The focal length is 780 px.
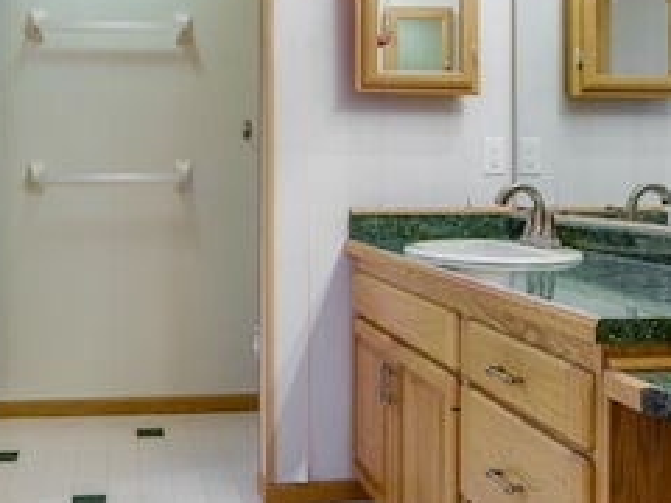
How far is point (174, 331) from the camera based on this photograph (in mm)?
3282

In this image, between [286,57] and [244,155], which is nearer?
[286,57]

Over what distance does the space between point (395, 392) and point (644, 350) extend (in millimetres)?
945

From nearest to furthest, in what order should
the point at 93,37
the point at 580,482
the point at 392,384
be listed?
the point at 580,482 → the point at 392,384 → the point at 93,37

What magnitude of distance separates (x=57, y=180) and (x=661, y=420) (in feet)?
7.96

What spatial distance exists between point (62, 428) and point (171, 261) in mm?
785

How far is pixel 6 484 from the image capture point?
2539mm

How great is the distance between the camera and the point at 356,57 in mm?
2360

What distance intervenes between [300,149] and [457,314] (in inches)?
33.2

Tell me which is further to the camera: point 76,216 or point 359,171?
point 76,216

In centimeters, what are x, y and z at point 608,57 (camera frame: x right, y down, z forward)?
(73, -54, 222)

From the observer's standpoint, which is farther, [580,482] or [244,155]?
[244,155]

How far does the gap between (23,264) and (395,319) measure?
1.71 metres

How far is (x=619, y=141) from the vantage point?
2.18 metres

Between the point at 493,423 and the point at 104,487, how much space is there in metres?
1.45

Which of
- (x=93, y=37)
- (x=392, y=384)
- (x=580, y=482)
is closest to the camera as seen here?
(x=580, y=482)

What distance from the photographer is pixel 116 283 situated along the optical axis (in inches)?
126

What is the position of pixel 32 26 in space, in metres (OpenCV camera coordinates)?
(-1.24, -0.92, 2.96)

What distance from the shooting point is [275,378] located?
8.22 feet

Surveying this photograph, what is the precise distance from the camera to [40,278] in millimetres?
3106

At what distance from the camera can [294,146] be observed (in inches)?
95.4

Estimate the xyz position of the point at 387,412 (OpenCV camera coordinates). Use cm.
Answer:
(12, 42, 224)

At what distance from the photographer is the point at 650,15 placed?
2045 millimetres
